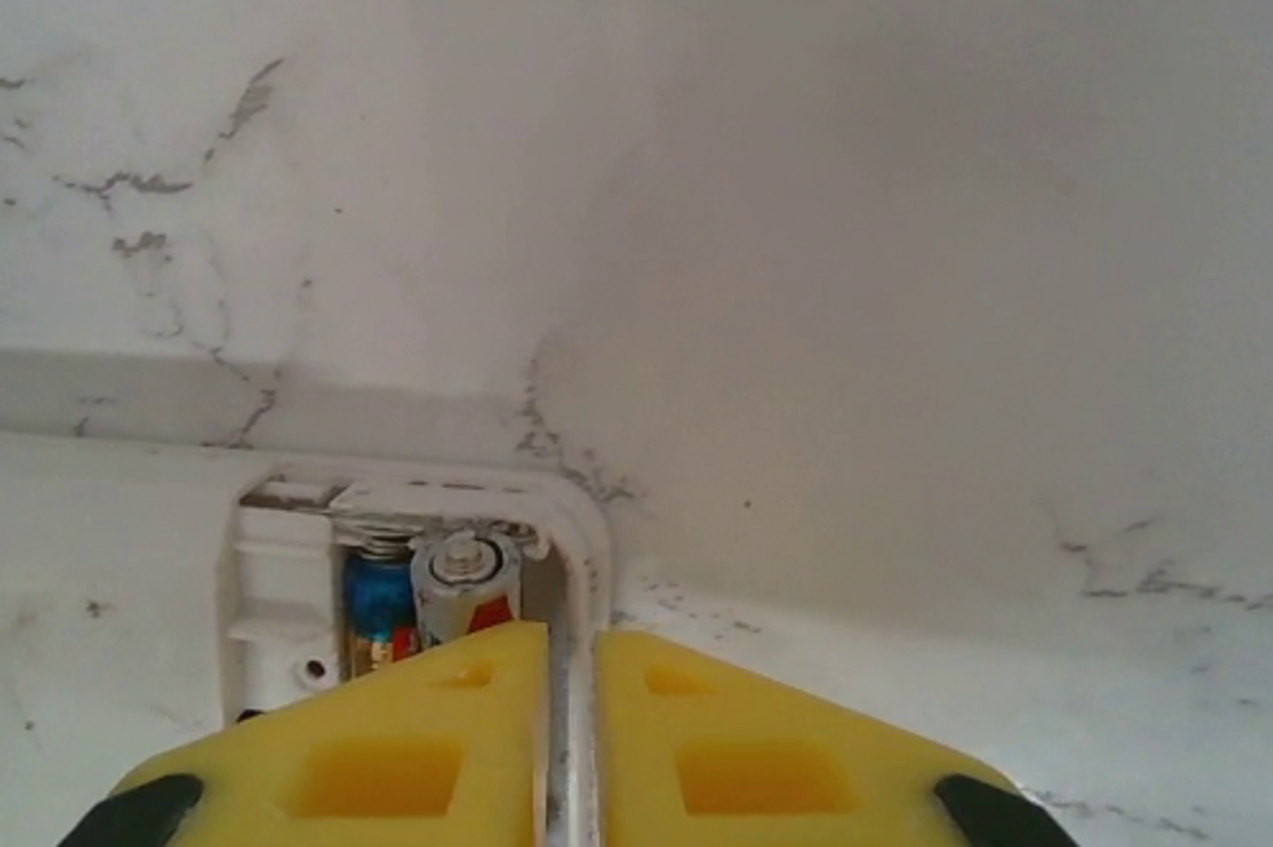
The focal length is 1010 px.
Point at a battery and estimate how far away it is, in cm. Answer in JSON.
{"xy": [468, 572], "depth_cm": 9.7}
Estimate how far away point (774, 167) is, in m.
0.10
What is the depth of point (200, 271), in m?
0.11
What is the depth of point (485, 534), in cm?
9.9
